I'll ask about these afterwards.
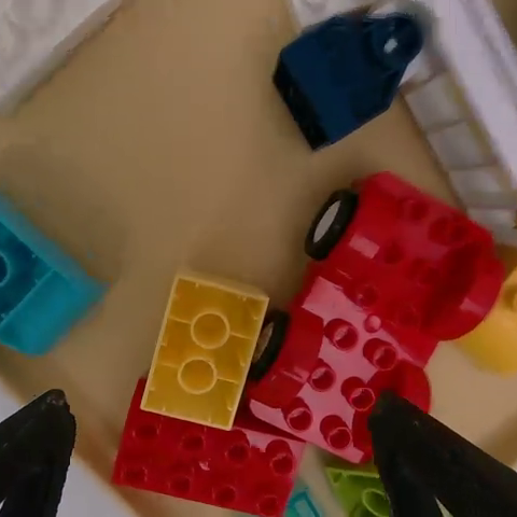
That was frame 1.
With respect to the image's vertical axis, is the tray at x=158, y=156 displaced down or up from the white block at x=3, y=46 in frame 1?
Down
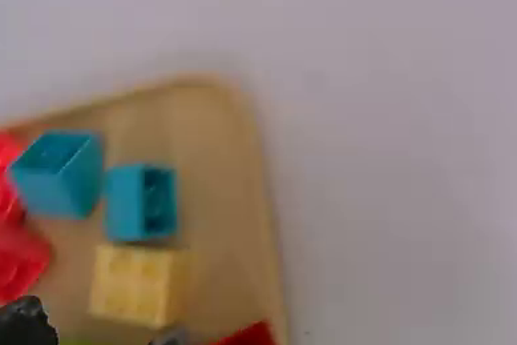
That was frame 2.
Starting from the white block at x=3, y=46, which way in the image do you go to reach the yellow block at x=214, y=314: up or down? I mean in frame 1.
Down
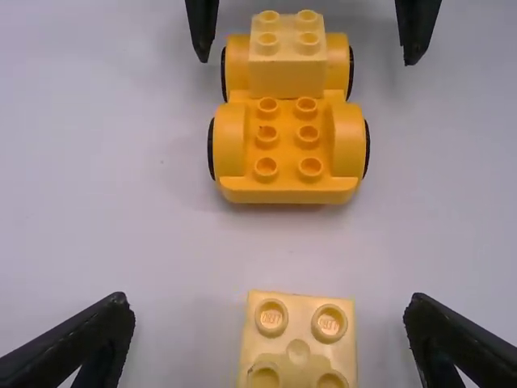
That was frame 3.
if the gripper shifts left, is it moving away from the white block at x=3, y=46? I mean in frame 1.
No
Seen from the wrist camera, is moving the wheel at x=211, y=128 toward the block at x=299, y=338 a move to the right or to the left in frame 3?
Right
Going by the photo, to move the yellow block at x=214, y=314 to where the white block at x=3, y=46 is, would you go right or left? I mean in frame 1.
Left
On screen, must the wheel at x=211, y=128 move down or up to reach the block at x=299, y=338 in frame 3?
Down
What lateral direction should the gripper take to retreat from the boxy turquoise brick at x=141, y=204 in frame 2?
Right
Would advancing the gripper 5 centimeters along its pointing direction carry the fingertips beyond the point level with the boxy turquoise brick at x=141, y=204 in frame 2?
No
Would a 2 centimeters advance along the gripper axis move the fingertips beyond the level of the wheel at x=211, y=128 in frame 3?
No
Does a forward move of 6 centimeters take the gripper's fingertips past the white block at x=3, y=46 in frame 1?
No
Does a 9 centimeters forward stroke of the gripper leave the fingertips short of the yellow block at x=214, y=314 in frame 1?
No
